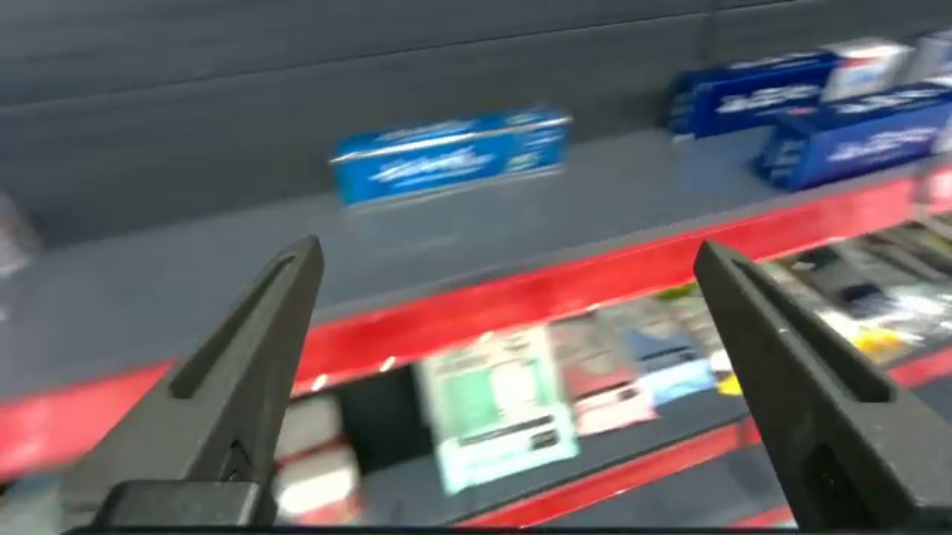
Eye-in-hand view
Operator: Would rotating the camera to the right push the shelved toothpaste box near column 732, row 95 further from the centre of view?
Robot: No
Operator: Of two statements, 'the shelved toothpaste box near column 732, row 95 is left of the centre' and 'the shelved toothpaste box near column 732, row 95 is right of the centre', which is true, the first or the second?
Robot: The second
